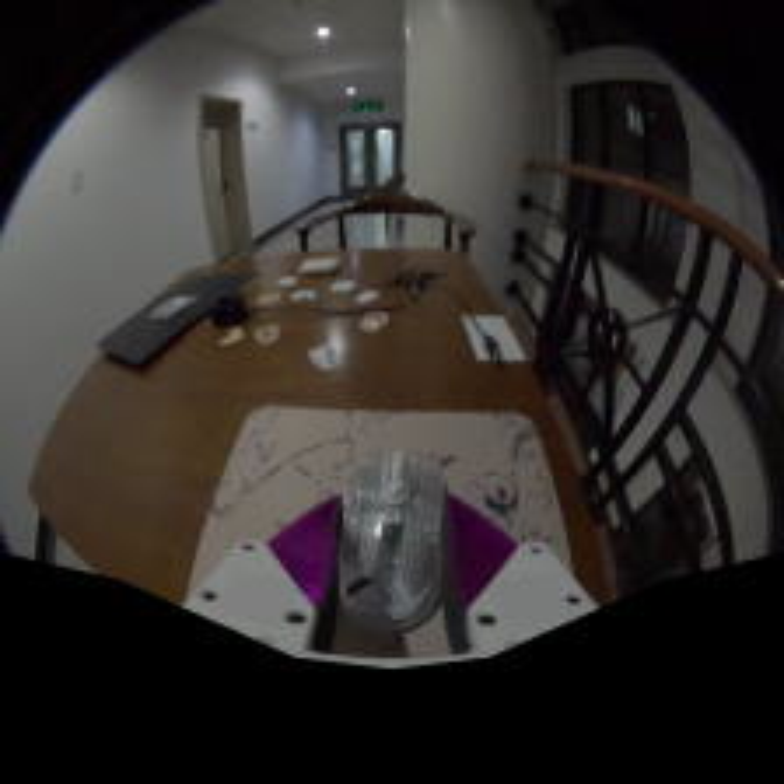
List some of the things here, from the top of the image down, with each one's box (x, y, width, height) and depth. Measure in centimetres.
1. wooden chair: [294, 175, 182, 77]; 113.4 cm
2. black laptop: [98, 273, 161, 95]; 37.2 cm
3. black cable: [434, 284, 70, 84]; 34.3 cm
4. black power adapter: [210, 294, 38, 35]; 39.1 cm
5. small sticker: [360, 312, 28, 20]; 39.7 cm
6. white paper sheet: [462, 315, 63, 49]; 38.6 cm
7. small sticker: [256, 326, 24, 20]; 36.9 cm
8. small sticker: [220, 326, 25, 20]; 38.1 cm
9. small sticker: [308, 346, 32, 25]; 33.4 cm
10. marble pattern mouse pad: [189, 406, 381, 186]; 23.0 cm

